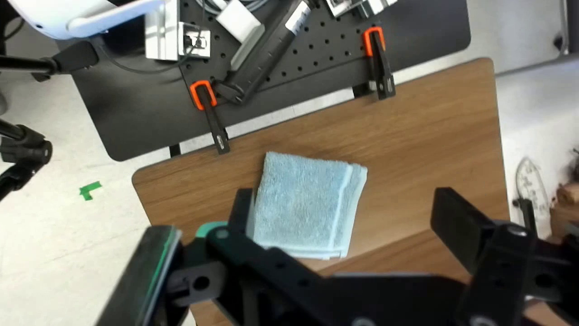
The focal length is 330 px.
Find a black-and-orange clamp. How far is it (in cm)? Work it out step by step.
Location: (204, 95)
Opposite edges: (198, 81), (224, 153)
Apparent size = sqrt((224 - 198)^2 + (153 - 81)^2) = 77 px
Real size: about 10.9 cm
Distance from the camera = focal length * real size / apparent size = 330 * 10.9 / 77 = 46.7 cm
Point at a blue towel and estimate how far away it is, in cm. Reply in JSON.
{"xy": [310, 188], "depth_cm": 54.1}
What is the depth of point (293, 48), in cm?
49.0
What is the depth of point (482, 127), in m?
0.585
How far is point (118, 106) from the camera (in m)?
0.470
